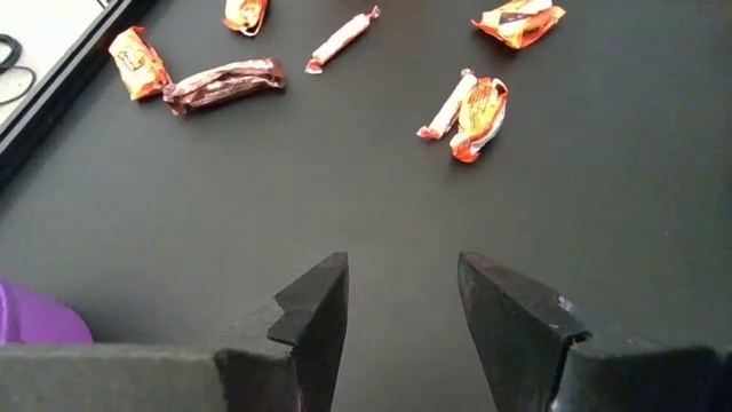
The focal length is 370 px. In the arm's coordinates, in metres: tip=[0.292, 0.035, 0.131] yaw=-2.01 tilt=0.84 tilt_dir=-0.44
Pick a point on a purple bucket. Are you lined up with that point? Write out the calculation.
Purple bucket: at (39, 321)
Going straight down, the gripper lands at: (387, 344)
Error right in the image ≈ -0.183 m
Error up in the image ≈ 0.004 m
Image right, in the arm's axes = (cos(yaw), sin(yaw)) = (cos(-2.01), sin(-2.01)) = (-0.425, -0.905)
Image up, in the arm's axes = (-sin(yaw), cos(yaw)) = (0.905, -0.425)
Move = error right · image right + error up · image up = -0.183 · (-0.425, -0.905) + 0.004 · (0.905, -0.425) = (0.081, 0.164) m
Target = tip + move = (0.292, 0.035) + (0.081, 0.164) = (0.373, 0.199) m
Distance to move = √(0.081² + 0.164²) = 0.183 m
Lined up (within 0.02 m)? 0.183 ≥ 0.02, so no
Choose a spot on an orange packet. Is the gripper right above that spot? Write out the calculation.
Orange packet: at (138, 62)
Going straight down, the gripper lands at: (387, 344)
Error right in the image ≈ -0.210 m
Error up in the image ≈ 0.227 m
Image right, in the arm's axes = (cos(yaw), sin(yaw)) = (cos(-2.01), sin(-2.01)) = (-0.425, -0.905)
Image up, in the arm's axes = (-sin(yaw), cos(yaw)) = (0.905, -0.425)
Move = error right · image right + error up · image up = -0.210 · (-0.425, -0.905) + 0.227 · (0.905, -0.425) = (0.295, 0.094) m
Target = tip + move = (0.292, 0.035) + (0.295, 0.094) = (0.587, 0.129) m
Distance to move = √(0.295² + 0.094²) = 0.310 m
Lined up (within 0.02 m)? 0.310 ≥ 0.02, so no
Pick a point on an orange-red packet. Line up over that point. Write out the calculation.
Orange-red packet: at (247, 21)
Going straight down, the gripper lands at: (387, 344)
Error right in the image ≈ -0.124 m
Error up in the image ≈ 0.282 m
Image right, in the arm's axes = (cos(yaw), sin(yaw)) = (cos(-2.01), sin(-2.01)) = (-0.425, -0.905)
Image up, in the arm's axes = (-sin(yaw), cos(yaw)) = (0.905, -0.425)
Move = error right · image right + error up · image up = -0.124 · (-0.425, -0.905) + 0.282 · (0.905, -0.425) = (0.308, -0.008) m
Target = tip + move = (0.292, 0.035) + (0.308, -0.008) = (0.600, 0.027) m
Distance to move = √(0.308² + (-0.008)²) = 0.308 m
Lined up to begin with (within 0.02 m)? 0.308 ≥ 0.02, so no
